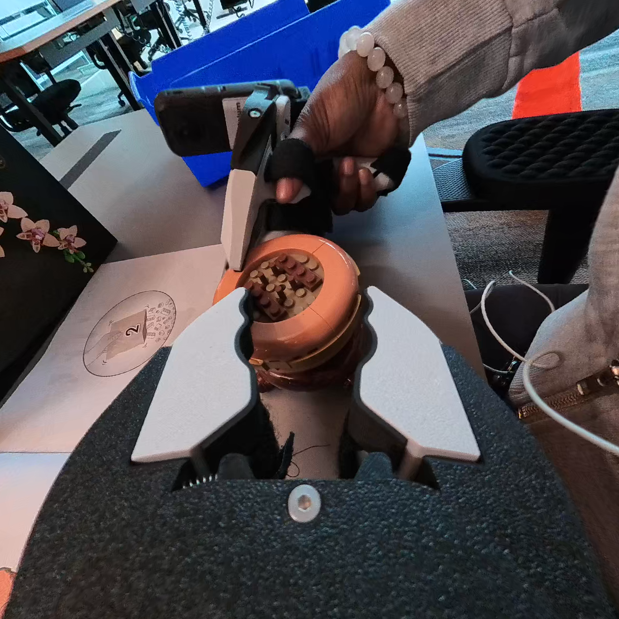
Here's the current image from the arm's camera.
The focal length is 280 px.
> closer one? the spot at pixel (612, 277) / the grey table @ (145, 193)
The spot at pixel (612, 277) is the nearer one.
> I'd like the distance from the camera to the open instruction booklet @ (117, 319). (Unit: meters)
About 0.262m from the camera.
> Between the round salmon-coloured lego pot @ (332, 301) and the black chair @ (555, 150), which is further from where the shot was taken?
The farther one is the black chair.
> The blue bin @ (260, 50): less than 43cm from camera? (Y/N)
Y.
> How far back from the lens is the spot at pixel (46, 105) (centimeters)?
I'd estimate 204.2cm.
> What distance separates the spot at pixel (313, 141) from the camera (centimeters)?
Estimated at 18.4cm.
